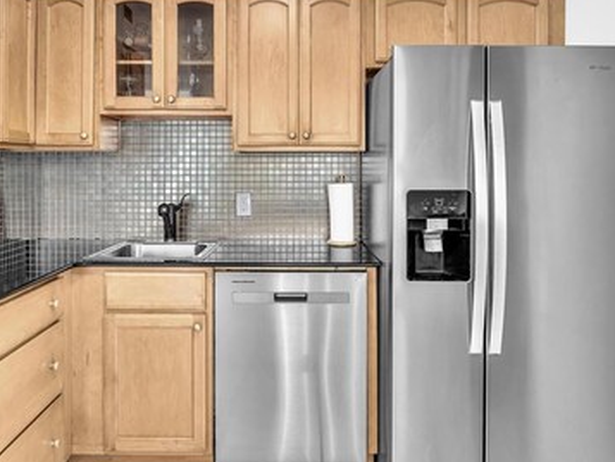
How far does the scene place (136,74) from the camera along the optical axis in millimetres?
2901

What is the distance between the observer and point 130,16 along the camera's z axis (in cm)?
288

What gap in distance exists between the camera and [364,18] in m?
2.88

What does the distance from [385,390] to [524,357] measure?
563 mm

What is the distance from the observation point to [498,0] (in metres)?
2.88

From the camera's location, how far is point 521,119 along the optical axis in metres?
2.29

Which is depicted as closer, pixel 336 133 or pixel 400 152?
pixel 400 152

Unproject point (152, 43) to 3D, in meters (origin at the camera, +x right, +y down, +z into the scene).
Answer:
(-0.74, -0.90, 2.86)

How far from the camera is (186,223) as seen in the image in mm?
3254

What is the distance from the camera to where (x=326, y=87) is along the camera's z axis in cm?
290

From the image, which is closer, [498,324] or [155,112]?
[498,324]

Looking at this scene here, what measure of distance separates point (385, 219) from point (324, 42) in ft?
3.13

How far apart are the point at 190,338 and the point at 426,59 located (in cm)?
152

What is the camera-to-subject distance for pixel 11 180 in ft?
9.98

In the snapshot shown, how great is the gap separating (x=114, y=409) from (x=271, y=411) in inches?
27.2

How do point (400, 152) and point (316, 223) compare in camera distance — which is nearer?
point (400, 152)

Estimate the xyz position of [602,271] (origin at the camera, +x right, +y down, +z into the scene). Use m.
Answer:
(1.10, 0.15, 2.36)

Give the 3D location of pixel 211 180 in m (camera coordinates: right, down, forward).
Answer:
(-0.51, -0.27, 3.24)

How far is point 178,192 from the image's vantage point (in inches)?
128

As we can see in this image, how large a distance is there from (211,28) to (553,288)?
1.90m

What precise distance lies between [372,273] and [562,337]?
761 millimetres
